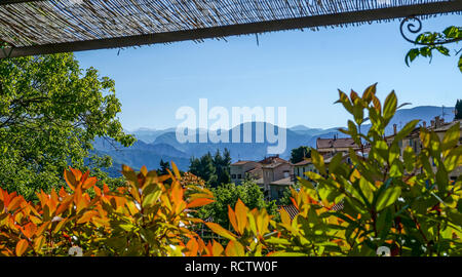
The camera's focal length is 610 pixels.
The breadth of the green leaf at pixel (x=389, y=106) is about 0.03 m.
